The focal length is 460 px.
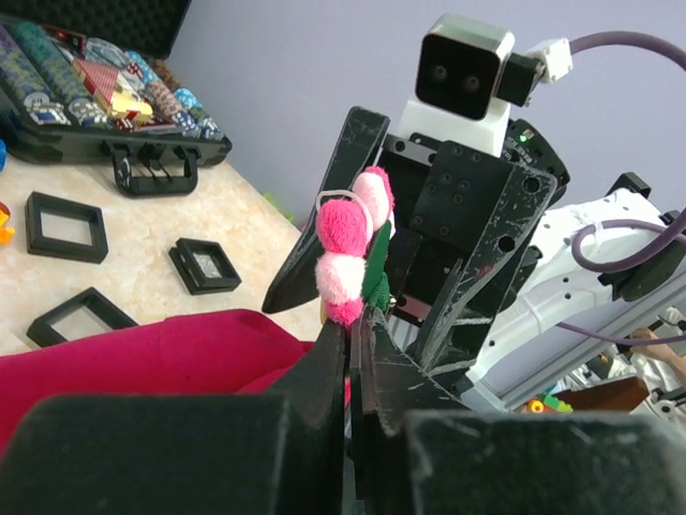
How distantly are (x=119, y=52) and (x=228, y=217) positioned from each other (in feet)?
0.987

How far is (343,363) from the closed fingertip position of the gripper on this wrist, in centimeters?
4.7

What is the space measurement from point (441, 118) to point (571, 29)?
0.578 m

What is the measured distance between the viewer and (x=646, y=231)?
0.435 meters

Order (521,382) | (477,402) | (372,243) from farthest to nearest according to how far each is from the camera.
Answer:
(521,382) > (477,402) > (372,243)

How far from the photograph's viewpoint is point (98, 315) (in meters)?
0.459

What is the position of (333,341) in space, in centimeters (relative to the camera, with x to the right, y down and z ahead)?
(-0.2, 2.1, 11.5)

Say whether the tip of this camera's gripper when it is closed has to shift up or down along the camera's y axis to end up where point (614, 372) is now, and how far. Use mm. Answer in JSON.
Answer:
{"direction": "down", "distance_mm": 252}

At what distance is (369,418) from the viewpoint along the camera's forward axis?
74 millimetres

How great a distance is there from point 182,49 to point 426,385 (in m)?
0.922

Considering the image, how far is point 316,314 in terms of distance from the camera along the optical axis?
0.705 metres

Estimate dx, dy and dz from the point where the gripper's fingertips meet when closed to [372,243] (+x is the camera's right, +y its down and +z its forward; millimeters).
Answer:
(5, -24, -5)

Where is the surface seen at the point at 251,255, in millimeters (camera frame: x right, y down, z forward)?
(-137, -2, 700)

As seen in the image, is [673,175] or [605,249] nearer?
[605,249]

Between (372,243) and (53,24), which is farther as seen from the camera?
(53,24)

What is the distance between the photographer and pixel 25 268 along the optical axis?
1.456ft

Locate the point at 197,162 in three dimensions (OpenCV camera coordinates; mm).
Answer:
(-231, -151, 745)

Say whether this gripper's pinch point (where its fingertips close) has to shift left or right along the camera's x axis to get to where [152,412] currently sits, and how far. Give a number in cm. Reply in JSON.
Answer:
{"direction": "left", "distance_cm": 1.9}

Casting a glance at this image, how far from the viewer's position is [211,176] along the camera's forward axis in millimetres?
775

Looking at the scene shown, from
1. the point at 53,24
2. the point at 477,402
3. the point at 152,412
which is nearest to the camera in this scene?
the point at 152,412

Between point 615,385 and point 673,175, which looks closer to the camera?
point 673,175

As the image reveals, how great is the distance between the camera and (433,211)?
0.794ft

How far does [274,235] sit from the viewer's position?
0.783 metres

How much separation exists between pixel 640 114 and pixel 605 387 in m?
0.554

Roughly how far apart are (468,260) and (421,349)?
5.0cm

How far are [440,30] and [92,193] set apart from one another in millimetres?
493

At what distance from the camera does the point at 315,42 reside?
788 mm
